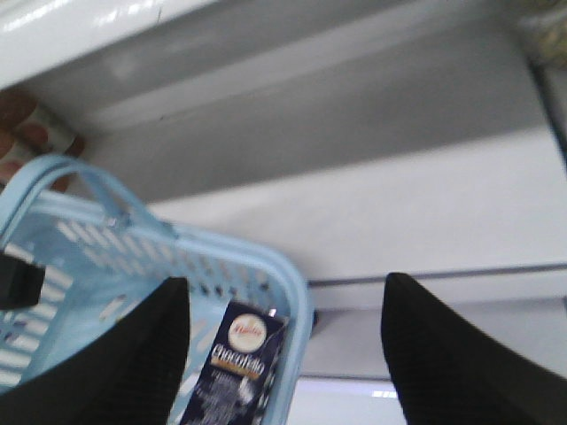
Please tell me the depth of the box located at 241,350 as seen from the camera. Answer: 0.27m
From where the camera is, is the spot at 356,65 the more distant one compared to the spot at 422,385? Answer: yes
Can you tell me whether the spot at 89,207 or the spot at 298,340 is closer to the camera? Answer: the spot at 298,340
Is the spot at 416,174 nearer to the point the photo was taken from than the spot at 7,283? Answer: no
the depth at the spot at 406,248? Answer: 0.37m
how far the spot at 406,248 from the box located at 241,350 Answer: 0.17m
